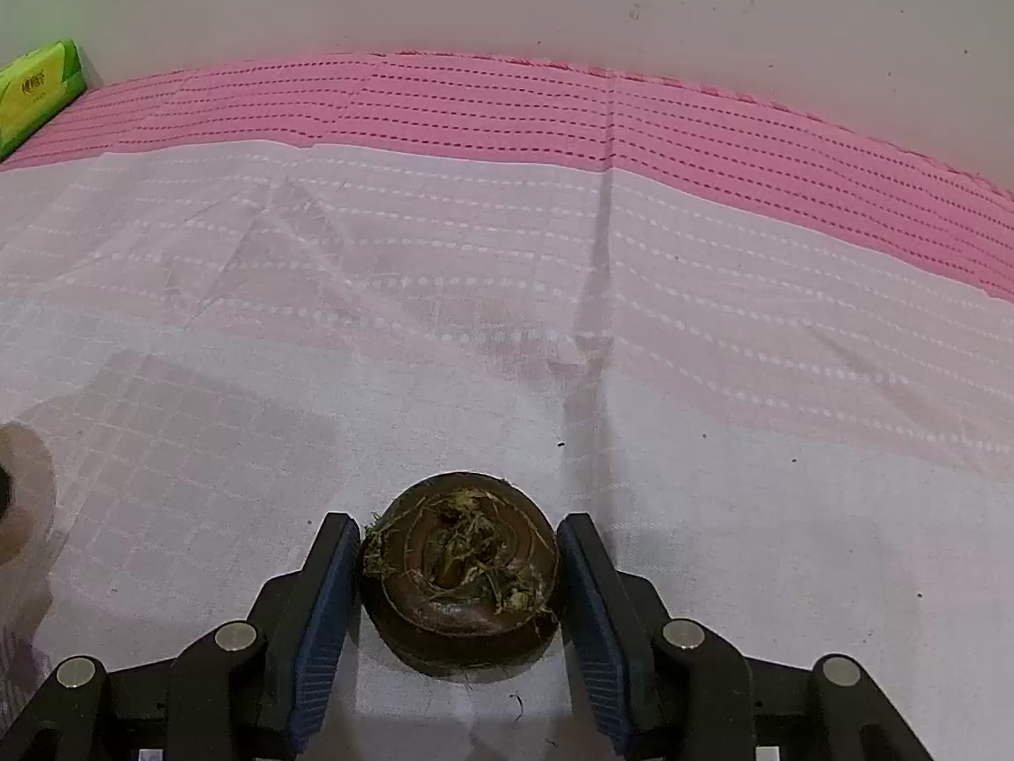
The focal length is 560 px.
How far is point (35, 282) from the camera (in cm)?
19.5
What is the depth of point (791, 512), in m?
0.126
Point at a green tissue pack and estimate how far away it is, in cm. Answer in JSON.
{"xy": [20, 97], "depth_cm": 30.5}
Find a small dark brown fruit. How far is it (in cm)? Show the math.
Location: (460, 560)
Opposite edges: (360, 584), (557, 558)
Span in the image = sqrt((557 - 360)^2 + (584 - 558)^2) = 199 px
Real span ≈ 3.8 cm
Depth = focal length * real span / span in the image = 560 * 3.8 / 199 = 10.7 cm
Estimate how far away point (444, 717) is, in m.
0.101
